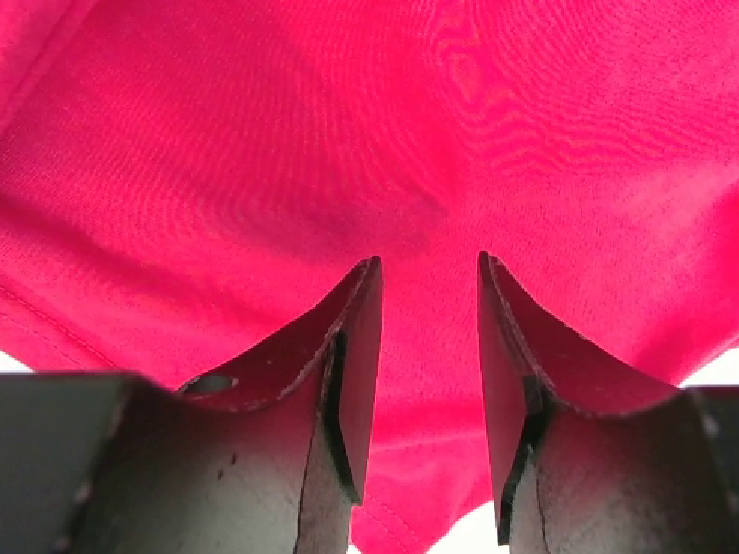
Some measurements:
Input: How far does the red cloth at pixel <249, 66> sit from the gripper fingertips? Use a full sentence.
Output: The distance from the fingertips to the red cloth at pixel <249, 66> is 6.4 centimeters.
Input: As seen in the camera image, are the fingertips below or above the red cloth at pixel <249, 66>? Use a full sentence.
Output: In the camera image, the fingertips are below the red cloth at pixel <249, 66>.
